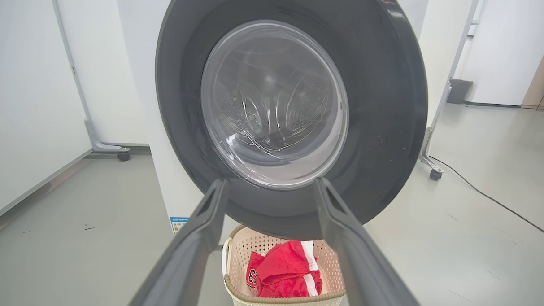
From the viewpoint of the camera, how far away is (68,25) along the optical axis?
843 millimetres

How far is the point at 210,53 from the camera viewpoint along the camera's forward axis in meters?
0.439

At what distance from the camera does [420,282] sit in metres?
0.612

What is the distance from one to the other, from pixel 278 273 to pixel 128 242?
0.468 metres

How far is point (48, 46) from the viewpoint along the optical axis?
803mm

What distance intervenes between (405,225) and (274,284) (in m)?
0.626

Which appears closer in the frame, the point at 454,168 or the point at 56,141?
the point at 56,141

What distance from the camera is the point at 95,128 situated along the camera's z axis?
3.436ft

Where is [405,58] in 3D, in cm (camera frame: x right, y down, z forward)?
(15.7, -11.1, 25.8)

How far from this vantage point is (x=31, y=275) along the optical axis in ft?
1.612

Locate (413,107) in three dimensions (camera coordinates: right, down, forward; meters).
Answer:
(0.173, -0.056, 0.268)

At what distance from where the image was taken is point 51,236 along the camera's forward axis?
0.608m

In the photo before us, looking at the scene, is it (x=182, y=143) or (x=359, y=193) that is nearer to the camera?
(x=359, y=193)

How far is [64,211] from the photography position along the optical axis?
71.1 centimetres

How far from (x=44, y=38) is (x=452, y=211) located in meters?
1.823

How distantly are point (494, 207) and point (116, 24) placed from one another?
1.874m

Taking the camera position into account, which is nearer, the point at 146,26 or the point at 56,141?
the point at 146,26

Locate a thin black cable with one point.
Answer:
(495, 201)
